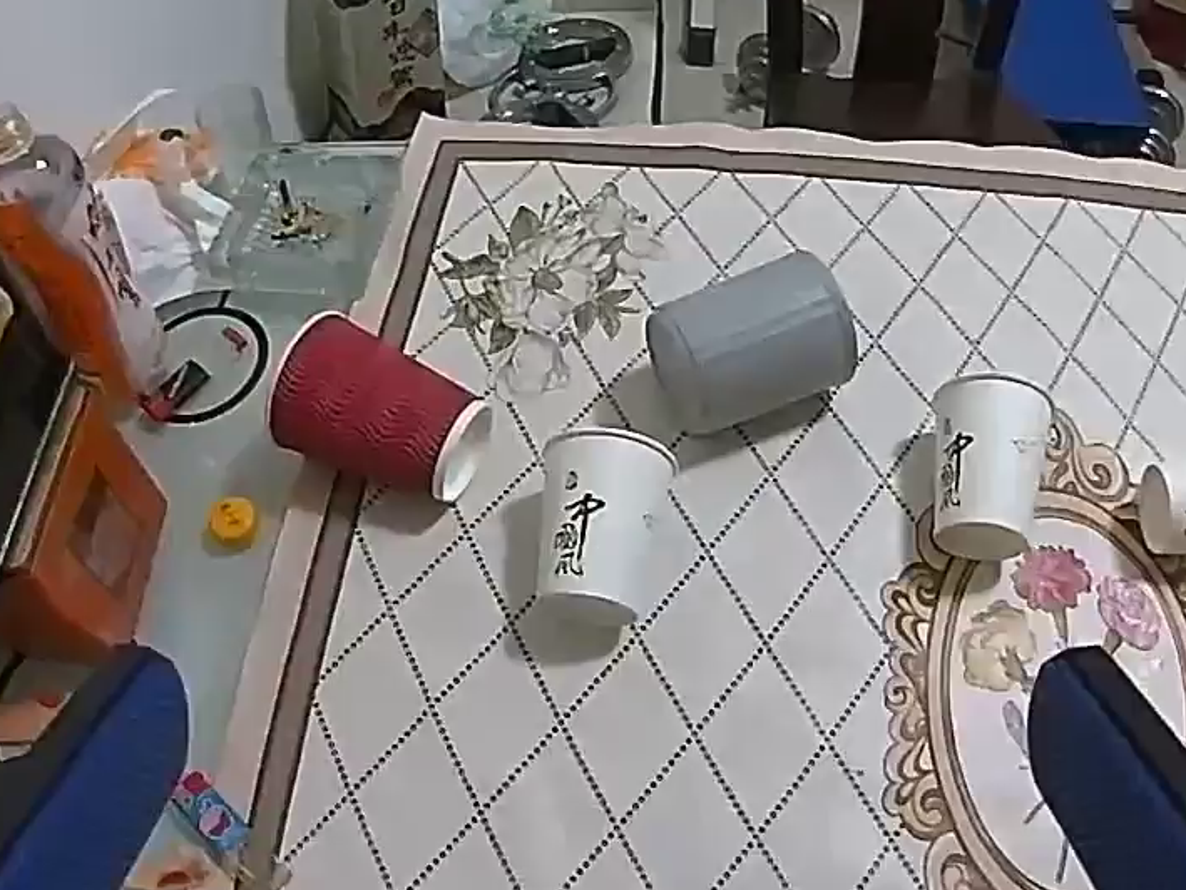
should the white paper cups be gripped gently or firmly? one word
Gently
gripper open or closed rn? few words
Open, jaws wide apart
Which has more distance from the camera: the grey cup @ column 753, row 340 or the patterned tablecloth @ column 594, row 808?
the grey cup
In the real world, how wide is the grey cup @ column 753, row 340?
4.7 inches
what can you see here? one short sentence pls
Several cups on a patterned tablecloth, with a yellow cap, an orange box and other clutter off to the left.
